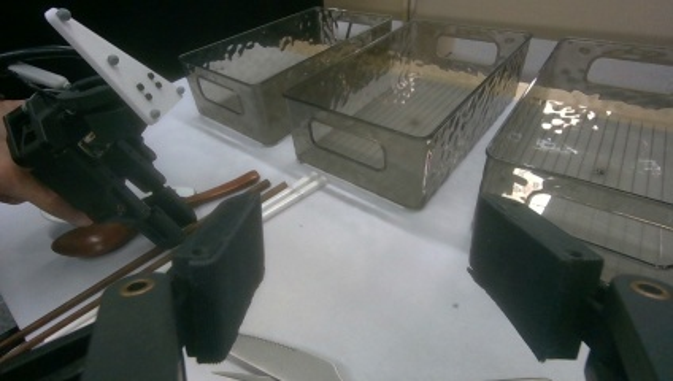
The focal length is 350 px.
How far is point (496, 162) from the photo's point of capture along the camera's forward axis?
22.9cm

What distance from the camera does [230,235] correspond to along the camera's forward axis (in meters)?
0.075

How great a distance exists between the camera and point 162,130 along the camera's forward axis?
445mm

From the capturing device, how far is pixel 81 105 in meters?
0.197

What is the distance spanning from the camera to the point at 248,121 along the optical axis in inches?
15.41

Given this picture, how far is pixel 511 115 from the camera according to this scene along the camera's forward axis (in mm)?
264

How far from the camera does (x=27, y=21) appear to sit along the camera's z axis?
465mm

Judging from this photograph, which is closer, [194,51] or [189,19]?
[194,51]

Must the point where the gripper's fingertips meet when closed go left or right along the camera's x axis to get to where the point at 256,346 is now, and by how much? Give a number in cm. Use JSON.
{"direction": "left", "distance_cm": 5.8}

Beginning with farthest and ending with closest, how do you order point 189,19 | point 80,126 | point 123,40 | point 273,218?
point 189,19 → point 123,40 → point 273,218 → point 80,126

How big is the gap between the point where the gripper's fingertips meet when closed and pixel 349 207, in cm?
20.1

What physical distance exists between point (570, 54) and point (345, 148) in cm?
27.7

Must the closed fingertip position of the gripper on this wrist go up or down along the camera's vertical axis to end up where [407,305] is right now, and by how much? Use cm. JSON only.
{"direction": "down", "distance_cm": 7.2}

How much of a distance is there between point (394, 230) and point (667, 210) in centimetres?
16.7

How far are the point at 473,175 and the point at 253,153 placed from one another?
0.236 m

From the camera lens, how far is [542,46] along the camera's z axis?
501 millimetres

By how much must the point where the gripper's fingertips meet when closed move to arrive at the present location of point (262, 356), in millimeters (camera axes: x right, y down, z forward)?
(-54, 94, 97)

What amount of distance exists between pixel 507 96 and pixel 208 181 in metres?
0.348

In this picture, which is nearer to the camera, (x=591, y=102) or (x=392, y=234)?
(x=392, y=234)

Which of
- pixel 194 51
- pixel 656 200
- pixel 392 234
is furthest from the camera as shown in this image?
pixel 194 51

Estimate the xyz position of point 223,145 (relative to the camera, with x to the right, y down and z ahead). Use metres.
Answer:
(-0.134, -0.054, 0.408)

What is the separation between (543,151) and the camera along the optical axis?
0.347 meters

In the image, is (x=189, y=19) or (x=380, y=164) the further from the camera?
(x=189, y=19)

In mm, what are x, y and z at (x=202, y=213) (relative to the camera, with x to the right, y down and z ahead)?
(-126, 21, 324)

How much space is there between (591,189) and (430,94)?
28.3 centimetres

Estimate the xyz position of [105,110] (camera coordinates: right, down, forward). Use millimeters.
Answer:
(-137, -48, 204)

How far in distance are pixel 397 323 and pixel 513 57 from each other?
300mm
